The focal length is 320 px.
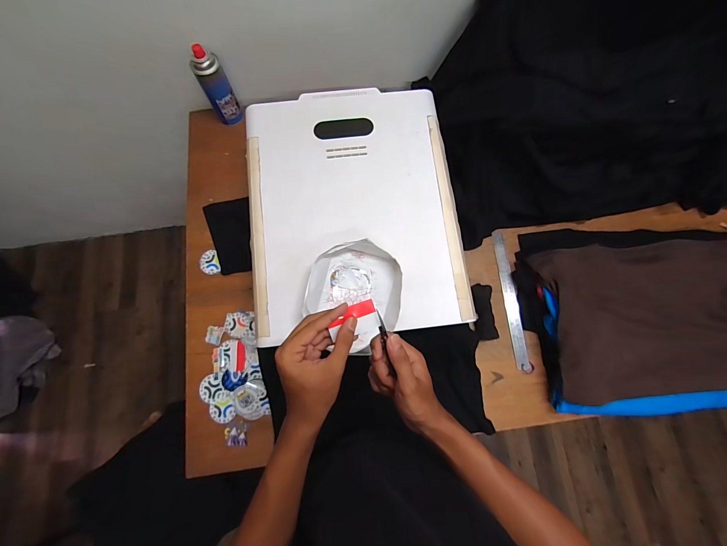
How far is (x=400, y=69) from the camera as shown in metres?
0.824

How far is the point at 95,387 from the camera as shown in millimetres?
1393

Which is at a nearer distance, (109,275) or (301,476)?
(301,476)

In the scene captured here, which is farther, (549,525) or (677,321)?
(677,321)

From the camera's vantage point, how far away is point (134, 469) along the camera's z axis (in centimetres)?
118.8

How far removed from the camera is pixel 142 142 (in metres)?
1.653

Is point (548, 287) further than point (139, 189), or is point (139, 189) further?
point (139, 189)

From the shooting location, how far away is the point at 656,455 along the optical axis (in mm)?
1409

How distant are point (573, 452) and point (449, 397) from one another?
113.8 centimetres

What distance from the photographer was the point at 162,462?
1267 mm

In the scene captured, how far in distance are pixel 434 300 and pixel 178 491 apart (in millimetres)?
1428

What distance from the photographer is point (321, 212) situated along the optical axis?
61.5 centimetres

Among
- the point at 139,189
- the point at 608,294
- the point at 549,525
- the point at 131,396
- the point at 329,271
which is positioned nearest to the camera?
the point at 549,525

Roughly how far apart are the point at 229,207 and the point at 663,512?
2.117m

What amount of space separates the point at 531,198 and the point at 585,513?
1.461m

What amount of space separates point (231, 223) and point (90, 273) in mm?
1286

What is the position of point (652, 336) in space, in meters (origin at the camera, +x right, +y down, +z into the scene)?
(0.631, 0.138, 0.687)

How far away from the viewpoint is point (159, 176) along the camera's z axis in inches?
70.77

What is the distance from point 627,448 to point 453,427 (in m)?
1.569

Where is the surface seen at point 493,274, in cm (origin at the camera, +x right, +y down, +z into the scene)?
(31.5, 0.3, 76.1)

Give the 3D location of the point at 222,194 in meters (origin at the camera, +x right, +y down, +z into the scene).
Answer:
(-0.362, -0.203, 0.809)

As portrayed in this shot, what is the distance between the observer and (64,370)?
4.675ft

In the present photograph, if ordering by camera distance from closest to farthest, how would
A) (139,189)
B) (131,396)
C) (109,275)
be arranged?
1. (131,396)
2. (109,275)
3. (139,189)
